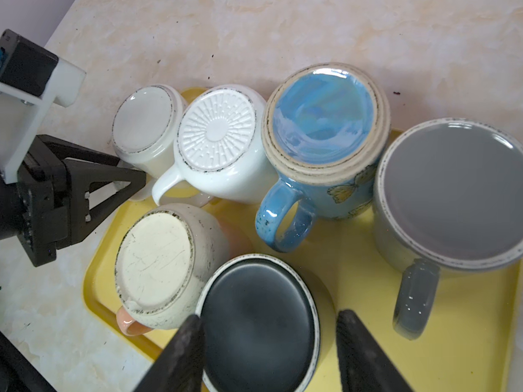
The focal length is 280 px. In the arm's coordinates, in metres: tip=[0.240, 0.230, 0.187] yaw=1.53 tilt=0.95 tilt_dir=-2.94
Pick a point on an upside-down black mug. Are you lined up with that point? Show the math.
Upside-down black mug: pixel (256, 341)
Where the gripper would land if lowered straight down: (309, 319)
Offset right in the picture ≈ -0.033 m
Offset up in the picture ≈ -0.011 m
Picture right, in the arm's axes = (cos(yaw), sin(yaw)) = (cos(1.53), sin(1.53)) = (0.041, 0.999)
Picture up, in the arm's axes = (-sin(yaw), cos(yaw)) = (-0.999, 0.041)
Move = offset right × picture right + offset up × picture up = -0.033 × (0.041, 0.999) + (-0.011) × (-0.999, 0.041) = (0.010, -0.033) m
Goal = tip + move = (0.240, 0.230) + (0.010, -0.033) = (0.250, 0.197) m
Distance to move = √(0.010² + (-0.033)²) = 0.034 m
Lined up (within 0.02 m)? 0.034 ≥ 0.02, so no
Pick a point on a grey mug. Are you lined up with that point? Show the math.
Grey mug: pixel (458, 192)
Where the gripper would land if lowered straight down: (309, 319)
Offset right in the picture ≈ 0.084 m
Offset up in the picture ≈ 0.055 m
Picture right, in the arm's axes = (cos(yaw), sin(yaw)) = (cos(1.53), sin(1.53)) = (0.041, 0.999)
Picture up, in the arm's axes = (-sin(yaw), cos(yaw)) = (-0.999, 0.041)
Move = offset right × picture right + offset up × picture up = 0.084 × (0.041, 0.999) + 0.055 × (-0.999, 0.041) = (-0.052, 0.086) m
Goal = tip + move = (0.240, 0.230) + (-0.052, 0.086) = (0.188, 0.316) m
Distance to move = √((-0.052)² + 0.086²) = 0.100 m
Lined up (within 0.02 m)? 0.100 ≥ 0.02, so no
